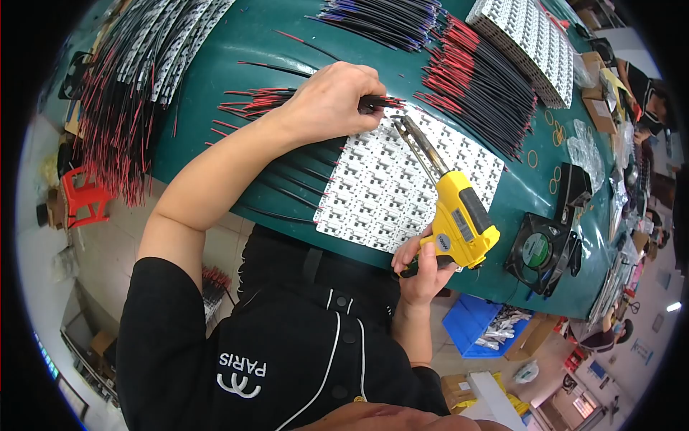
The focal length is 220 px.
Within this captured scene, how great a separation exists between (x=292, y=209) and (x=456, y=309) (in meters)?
1.487

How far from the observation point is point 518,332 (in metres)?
1.172

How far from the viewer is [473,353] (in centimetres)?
116.5

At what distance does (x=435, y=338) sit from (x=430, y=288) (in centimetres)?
158.1

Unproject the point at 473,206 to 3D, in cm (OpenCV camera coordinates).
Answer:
(10.6, -1.2, 17.5)

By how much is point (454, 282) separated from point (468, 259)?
232 mm

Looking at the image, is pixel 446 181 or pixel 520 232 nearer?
pixel 446 181

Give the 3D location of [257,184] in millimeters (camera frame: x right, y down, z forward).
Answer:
(-127, -48, 270)

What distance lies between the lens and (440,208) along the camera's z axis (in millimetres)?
205

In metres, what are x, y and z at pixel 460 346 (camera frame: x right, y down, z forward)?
(0.696, 0.816, 1.146)

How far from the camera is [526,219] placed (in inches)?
12.67

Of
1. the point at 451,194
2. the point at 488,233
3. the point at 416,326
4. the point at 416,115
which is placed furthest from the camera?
the point at 416,326

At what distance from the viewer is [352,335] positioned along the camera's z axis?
0.213 m

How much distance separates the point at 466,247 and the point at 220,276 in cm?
135.7

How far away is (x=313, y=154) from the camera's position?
266 millimetres

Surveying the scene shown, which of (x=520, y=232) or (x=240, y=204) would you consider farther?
(x=520, y=232)

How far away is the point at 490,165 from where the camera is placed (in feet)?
0.939

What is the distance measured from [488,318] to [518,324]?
0.536 meters

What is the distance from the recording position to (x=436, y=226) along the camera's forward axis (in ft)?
0.704

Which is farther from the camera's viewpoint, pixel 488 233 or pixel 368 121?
pixel 368 121

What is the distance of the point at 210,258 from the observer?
115.9cm

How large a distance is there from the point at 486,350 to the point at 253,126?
187.5cm

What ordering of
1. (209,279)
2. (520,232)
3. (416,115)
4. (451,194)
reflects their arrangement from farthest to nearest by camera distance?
1. (209,279)
2. (520,232)
3. (416,115)
4. (451,194)
